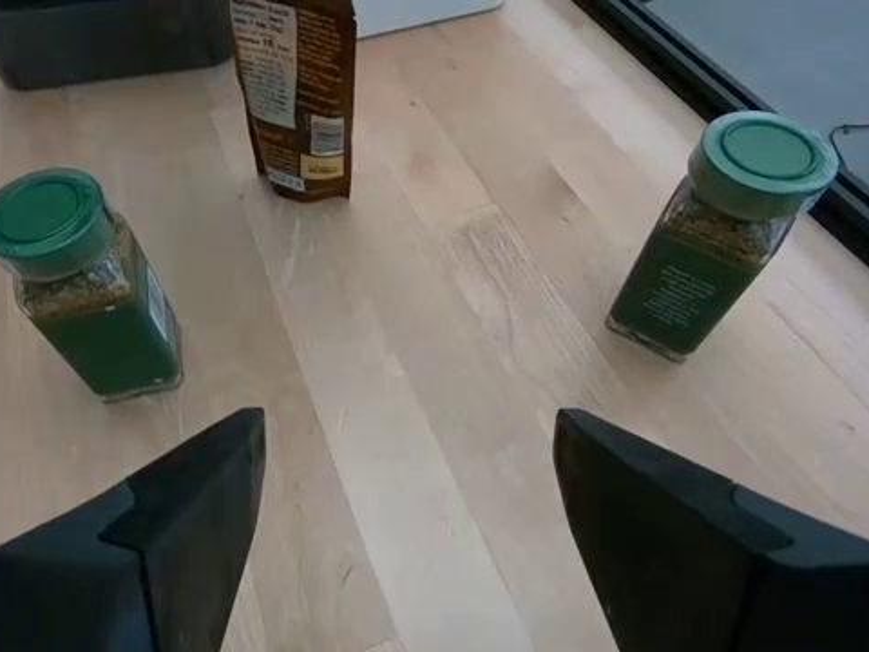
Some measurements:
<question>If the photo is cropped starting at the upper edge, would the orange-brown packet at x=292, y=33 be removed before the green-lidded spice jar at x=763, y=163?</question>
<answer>yes</answer>
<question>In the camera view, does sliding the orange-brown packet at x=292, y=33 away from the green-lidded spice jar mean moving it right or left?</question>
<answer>left</answer>
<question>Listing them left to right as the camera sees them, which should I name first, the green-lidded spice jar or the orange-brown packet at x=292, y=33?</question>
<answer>the orange-brown packet</answer>
